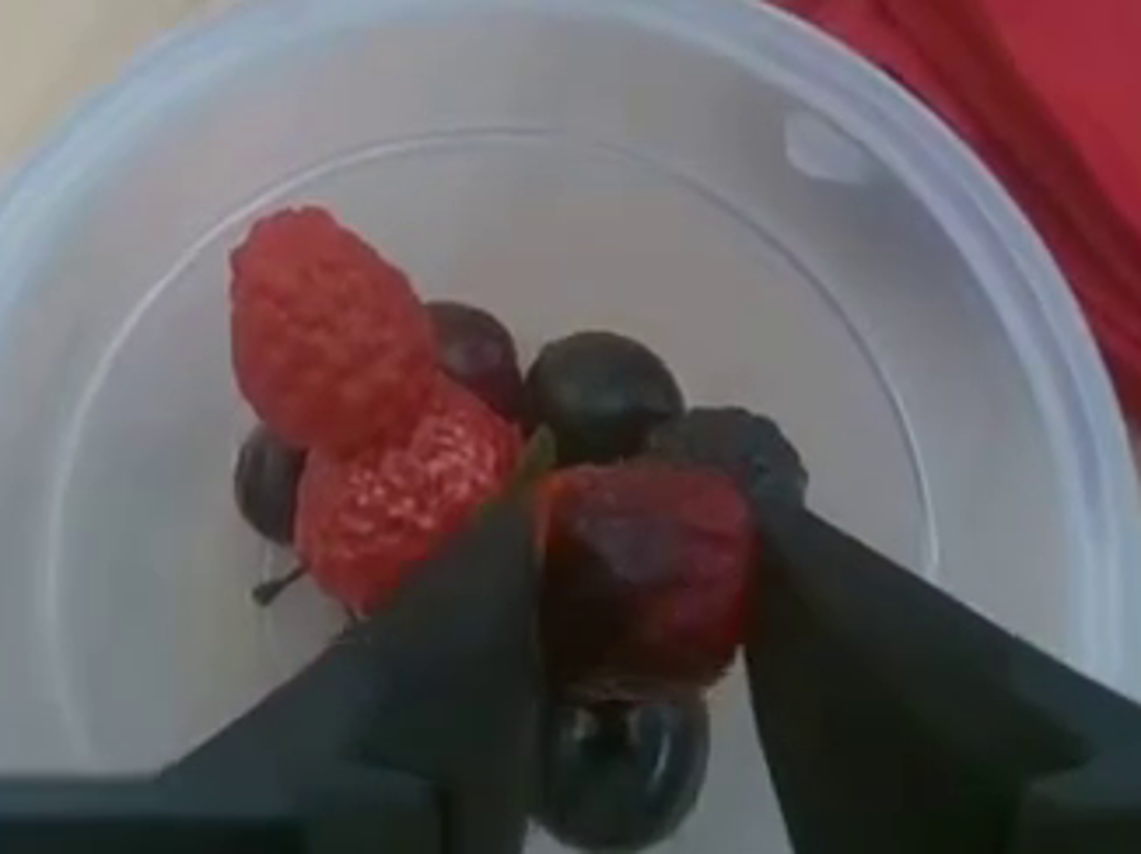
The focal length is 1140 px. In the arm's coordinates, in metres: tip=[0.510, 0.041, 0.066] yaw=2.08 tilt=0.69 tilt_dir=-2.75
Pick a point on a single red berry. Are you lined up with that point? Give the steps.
Single red berry: pixel (642, 561)
Going straight down, the gripper lands at: (618, 566)
Gap right in the picture ≈ -0.001 m
Gap up in the picture ≈ -0.002 m
Picture right, in the arm's axes = (cos(yaw), sin(yaw)) = (cos(2.08), sin(2.08)) = (-0.487, 0.873)
Picture up, in the arm's axes = (-sin(yaw), cos(yaw)) = (-0.873, -0.487)
Move = gap right · picture right + gap up · picture up = -0.001 · (-0.487, 0.873) + (-0.002) · (-0.873, -0.487) = (0.002, 0.000) m
New position = tip + move = (0.510, 0.041) + (0.002, 0.000) = (0.512, 0.041) m
Length of the move = √(0.002² + 0.000²) = 0.002 m
Lined up (within 0.02 m)? 0.002 < 0.02, so yes
